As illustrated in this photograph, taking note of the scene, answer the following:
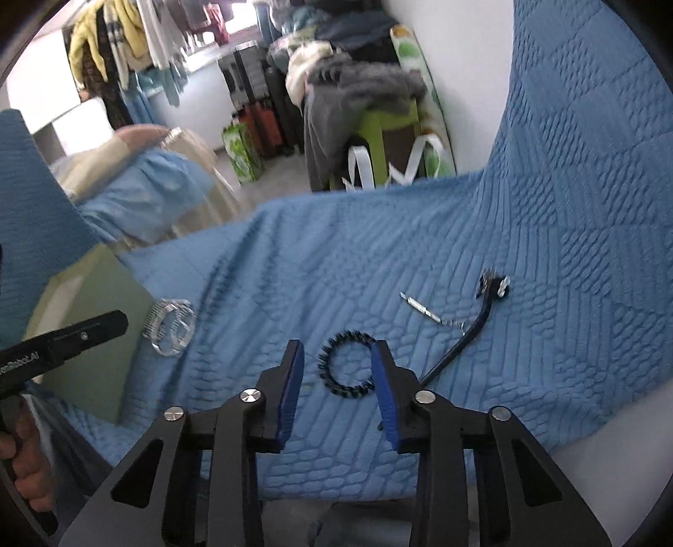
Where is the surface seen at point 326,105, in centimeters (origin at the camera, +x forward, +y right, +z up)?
(57.4, -2.0, 46.7)

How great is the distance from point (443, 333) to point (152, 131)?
84.1cm

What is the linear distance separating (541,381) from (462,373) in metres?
0.074

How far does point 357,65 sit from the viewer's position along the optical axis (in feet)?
1.846

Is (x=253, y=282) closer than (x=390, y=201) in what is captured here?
Yes

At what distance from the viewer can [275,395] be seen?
77mm

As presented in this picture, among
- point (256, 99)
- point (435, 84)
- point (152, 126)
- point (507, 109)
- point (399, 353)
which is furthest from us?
point (256, 99)

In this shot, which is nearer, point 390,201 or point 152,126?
point 390,201

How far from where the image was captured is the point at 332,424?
166 millimetres

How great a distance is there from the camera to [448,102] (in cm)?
58.3

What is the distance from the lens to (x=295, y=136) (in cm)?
140.3

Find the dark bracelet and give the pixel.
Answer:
[347, 370]

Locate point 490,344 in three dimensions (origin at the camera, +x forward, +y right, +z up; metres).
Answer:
(0.181, 0.129, -0.052)

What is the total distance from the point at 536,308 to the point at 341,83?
0.669m

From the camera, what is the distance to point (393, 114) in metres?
0.552

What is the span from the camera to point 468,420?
0.206 feet

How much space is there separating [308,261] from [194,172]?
2.063ft

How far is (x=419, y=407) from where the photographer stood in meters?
0.070
